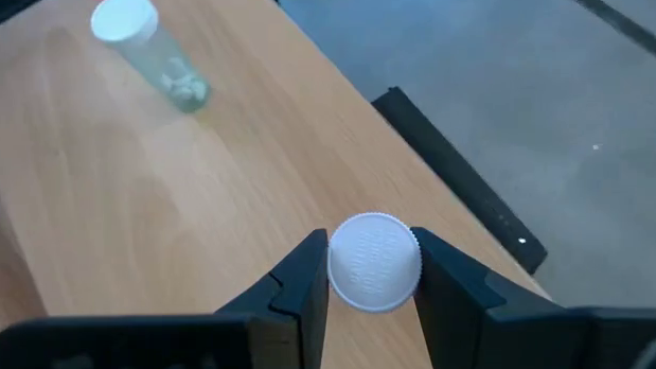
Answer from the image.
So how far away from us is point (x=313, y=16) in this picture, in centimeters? 145.8 cm, roughly.
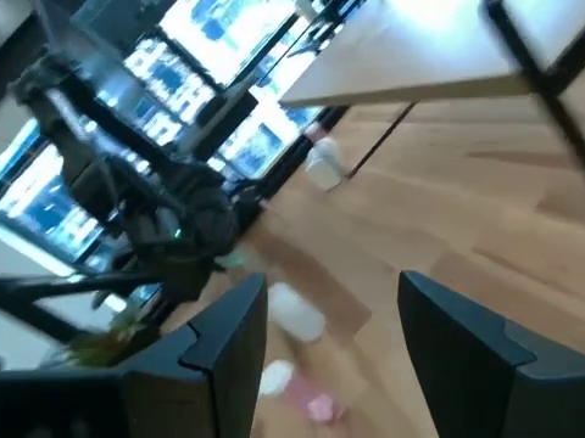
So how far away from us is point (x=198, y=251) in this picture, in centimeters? 51.8 cm, roughly.
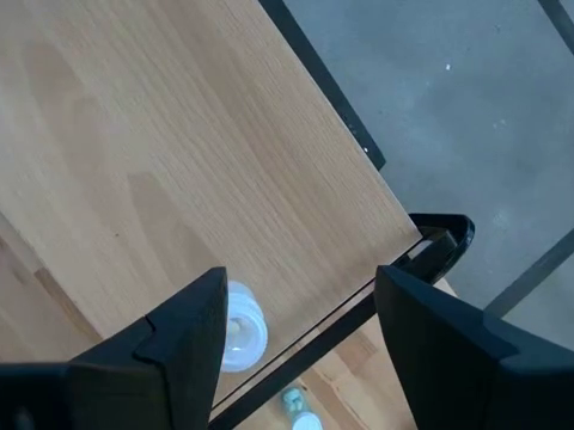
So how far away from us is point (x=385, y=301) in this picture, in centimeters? 9.9 cm, roughly.
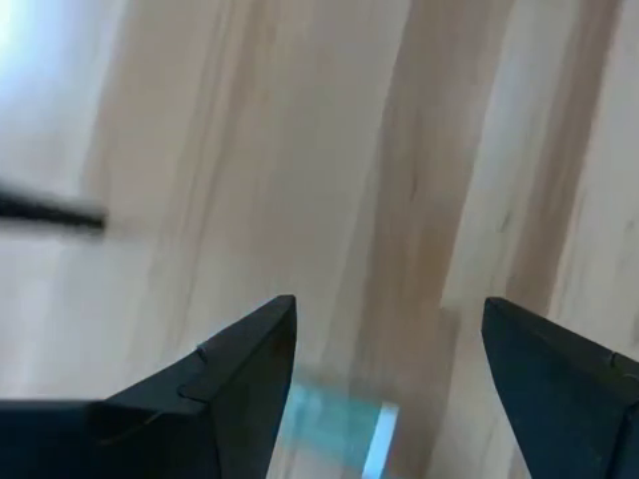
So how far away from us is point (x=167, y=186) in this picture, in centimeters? 21.1 cm, roughly.
